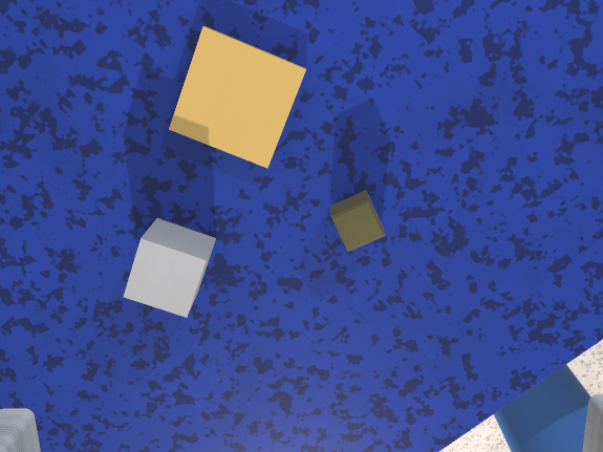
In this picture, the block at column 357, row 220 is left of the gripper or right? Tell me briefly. Pretty sure it's right.
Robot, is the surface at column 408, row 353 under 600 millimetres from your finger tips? Yes.
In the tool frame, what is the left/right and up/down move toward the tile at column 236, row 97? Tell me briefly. The offset is 35 millimetres left and 44 millimetres up.
